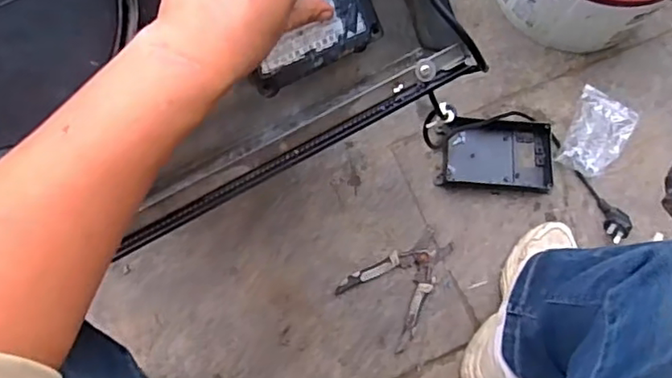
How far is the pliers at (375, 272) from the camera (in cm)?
83.4
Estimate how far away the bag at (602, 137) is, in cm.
92.3
